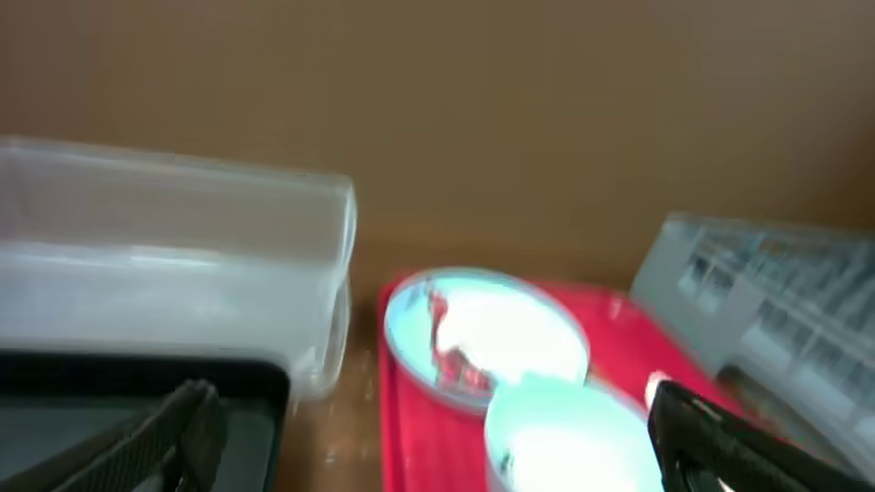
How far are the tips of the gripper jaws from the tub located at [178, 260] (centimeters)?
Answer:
Close to 44.0 cm.
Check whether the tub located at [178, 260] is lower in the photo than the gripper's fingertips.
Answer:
No.
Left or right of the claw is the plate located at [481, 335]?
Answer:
Right, that's it.
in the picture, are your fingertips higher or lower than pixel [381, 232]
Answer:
The fingertips are lower in the picture.
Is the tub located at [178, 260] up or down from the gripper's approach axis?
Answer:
Shift down.
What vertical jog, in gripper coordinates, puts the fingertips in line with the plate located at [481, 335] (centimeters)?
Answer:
Go 19.0 cm down.
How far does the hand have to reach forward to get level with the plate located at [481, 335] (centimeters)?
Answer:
I'd say 27.3 cm.
